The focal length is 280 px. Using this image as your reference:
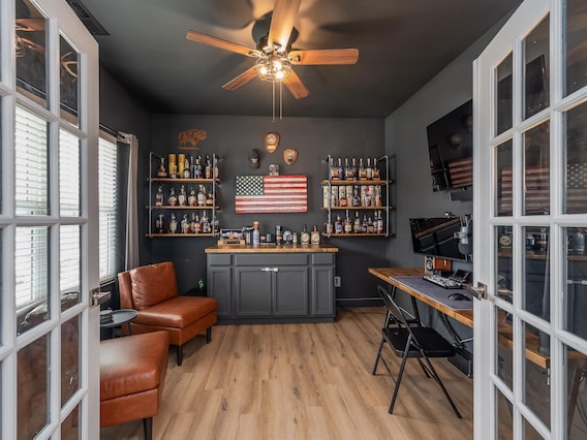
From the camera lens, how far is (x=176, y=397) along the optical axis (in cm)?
198

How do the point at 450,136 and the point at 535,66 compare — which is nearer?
the point at 535,66

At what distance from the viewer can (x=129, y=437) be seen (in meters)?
1.61

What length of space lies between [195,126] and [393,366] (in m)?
3.69

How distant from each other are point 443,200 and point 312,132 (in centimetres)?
205

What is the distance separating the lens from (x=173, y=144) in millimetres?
3792

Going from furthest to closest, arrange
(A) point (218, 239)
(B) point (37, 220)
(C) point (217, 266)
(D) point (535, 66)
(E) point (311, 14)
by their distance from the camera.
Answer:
(A) point (218, 239), (C) point (217, 266), (E) point (311, 14), (D) point (535, 66), (B) point (37, 220)

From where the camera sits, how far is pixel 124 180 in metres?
2.98

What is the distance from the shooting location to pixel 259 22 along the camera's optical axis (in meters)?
2.01

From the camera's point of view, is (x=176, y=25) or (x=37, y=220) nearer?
(x=37, y=220)

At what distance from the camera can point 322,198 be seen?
403 cm

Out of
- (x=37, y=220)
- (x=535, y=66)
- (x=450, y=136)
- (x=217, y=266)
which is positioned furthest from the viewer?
(x=217, y=266)

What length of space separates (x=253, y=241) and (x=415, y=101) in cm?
263

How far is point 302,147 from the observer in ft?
13.2

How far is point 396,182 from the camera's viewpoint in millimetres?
3848

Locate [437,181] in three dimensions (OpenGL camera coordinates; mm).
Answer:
(1332, 359, -2618)

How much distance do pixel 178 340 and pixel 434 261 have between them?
2445 mm

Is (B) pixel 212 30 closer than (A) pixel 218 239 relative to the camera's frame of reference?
Yes

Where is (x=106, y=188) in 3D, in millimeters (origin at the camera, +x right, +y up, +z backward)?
(-1922, 323, -2772)

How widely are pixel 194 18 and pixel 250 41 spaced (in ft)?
1.45

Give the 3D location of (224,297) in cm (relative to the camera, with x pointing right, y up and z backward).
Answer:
(-84, -94, -330)

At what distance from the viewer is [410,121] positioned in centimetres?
340

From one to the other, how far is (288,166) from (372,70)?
1683 mm
